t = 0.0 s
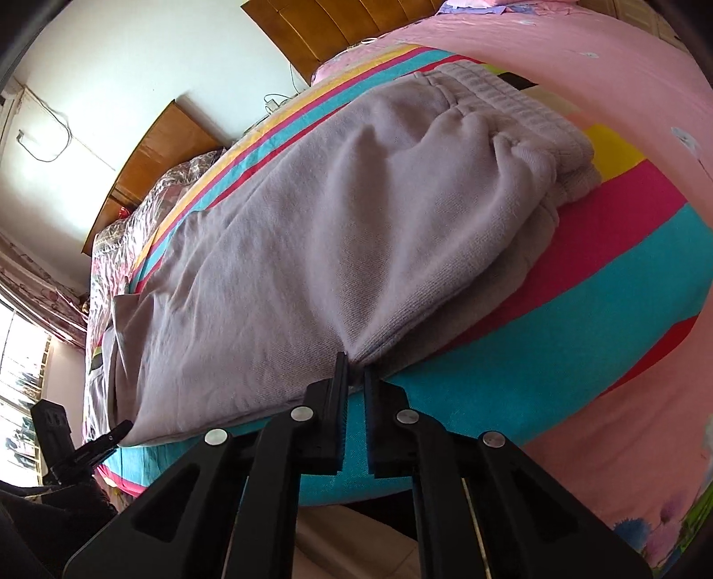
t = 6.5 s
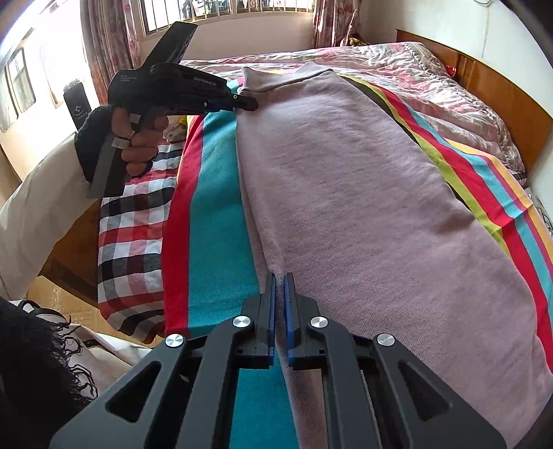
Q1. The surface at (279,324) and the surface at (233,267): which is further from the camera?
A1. the surface at (233,267)

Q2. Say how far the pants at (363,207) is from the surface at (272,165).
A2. roughly 8.6 cm

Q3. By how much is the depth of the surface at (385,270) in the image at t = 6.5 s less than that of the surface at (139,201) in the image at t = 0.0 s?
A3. 122.5 cm

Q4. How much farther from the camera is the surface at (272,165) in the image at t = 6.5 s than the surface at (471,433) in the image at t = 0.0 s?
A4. 8.6 cm

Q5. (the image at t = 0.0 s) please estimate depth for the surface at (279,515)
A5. roughly 4.1 cm

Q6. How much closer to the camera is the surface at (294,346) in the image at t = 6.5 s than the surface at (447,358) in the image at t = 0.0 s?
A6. 4.4 cm

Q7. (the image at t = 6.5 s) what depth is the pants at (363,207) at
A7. roughly 15.4 cm

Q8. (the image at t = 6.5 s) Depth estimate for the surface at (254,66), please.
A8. roughly 89.7 cm

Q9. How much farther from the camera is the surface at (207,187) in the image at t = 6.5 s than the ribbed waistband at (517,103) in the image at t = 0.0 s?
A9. 7.2 cm

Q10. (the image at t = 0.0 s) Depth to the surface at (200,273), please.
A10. roughly 24.0 cm

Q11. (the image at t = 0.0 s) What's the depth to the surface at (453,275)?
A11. roughly 10.1 cm

